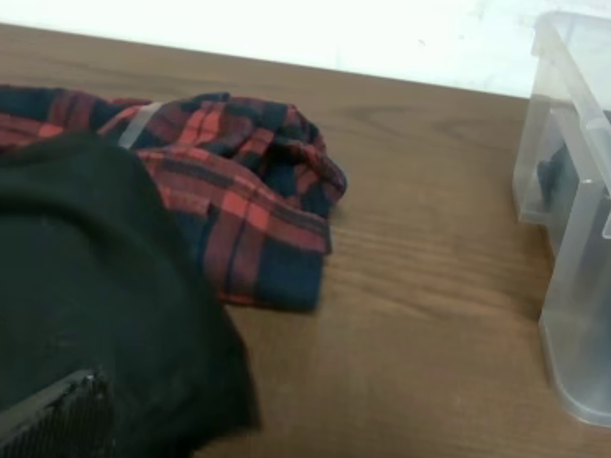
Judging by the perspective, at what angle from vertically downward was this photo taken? 51 deg
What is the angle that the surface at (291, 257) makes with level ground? 36 deg
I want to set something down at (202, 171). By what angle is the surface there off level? 16 deg
